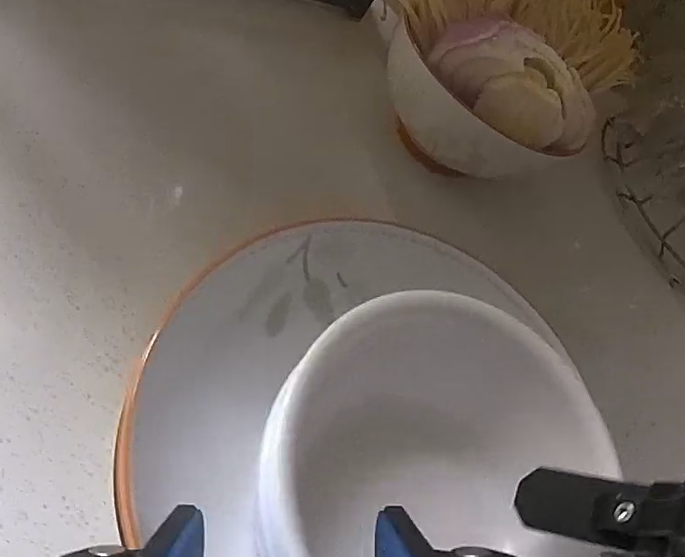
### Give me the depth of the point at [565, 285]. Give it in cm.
about 37.0 cm

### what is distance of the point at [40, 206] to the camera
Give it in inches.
about 9.7 in

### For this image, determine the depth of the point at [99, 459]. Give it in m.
about 0.212 m

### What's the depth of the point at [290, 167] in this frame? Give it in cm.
about 31.4 cm

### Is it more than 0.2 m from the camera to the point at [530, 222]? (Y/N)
Y

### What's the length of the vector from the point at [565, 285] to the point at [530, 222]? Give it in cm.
about 4.2 cm

